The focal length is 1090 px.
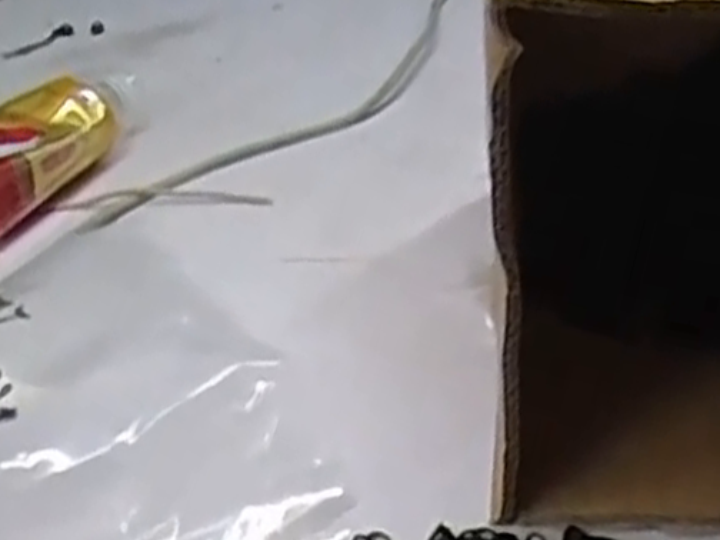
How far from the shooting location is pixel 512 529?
0.48m

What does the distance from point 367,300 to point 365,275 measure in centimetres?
2.2

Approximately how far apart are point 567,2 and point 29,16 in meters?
0.83

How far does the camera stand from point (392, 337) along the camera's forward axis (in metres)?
0.61

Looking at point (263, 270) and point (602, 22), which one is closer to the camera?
point (602, 22)

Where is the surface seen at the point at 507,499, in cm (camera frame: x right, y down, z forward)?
(6.4, 9.9, 48.0)

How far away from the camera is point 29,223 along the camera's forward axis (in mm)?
728

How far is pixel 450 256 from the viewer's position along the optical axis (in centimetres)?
64.2

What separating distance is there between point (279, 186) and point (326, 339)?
6.10 inches

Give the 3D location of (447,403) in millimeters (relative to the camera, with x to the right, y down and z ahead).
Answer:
(47, 72, 593)

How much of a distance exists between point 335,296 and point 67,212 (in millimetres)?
218

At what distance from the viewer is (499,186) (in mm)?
379

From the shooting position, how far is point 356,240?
690 millimetres

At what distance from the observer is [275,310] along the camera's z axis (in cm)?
61.9

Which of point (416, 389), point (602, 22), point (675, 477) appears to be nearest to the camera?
point (602, 22)

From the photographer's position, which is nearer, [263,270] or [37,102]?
[263,270]

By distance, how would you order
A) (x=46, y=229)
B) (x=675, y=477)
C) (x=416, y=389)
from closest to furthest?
(x=675, y=477) < (x=416, y=389) < (x=46, y=229)

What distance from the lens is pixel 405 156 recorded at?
0.75m

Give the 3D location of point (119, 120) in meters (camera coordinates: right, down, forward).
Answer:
(-0.175, -0.108, 0.783)

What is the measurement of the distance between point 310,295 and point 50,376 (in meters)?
0.16

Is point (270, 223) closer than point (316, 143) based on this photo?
Yes

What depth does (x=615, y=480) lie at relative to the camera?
0.49 metres

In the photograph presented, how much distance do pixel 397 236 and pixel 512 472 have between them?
0.799ft
